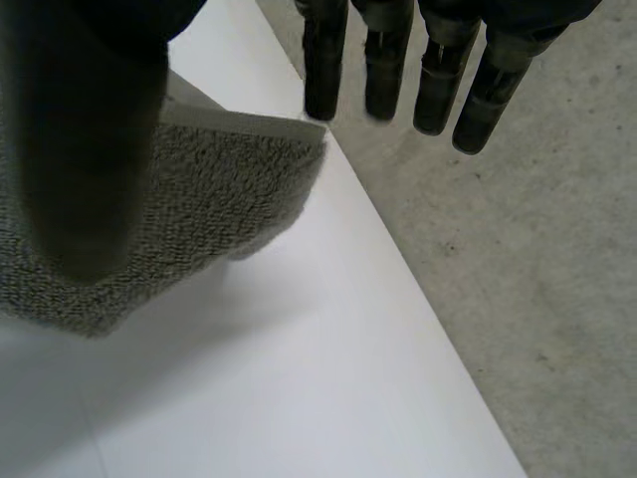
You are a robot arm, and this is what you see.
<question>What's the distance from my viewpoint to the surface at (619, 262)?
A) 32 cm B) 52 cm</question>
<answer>B</answer>
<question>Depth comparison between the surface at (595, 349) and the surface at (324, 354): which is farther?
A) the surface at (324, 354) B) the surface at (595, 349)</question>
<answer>B</answer>
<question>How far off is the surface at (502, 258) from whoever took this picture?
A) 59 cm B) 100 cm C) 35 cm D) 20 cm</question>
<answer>A</answer>
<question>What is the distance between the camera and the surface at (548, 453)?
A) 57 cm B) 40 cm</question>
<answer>A</answer>
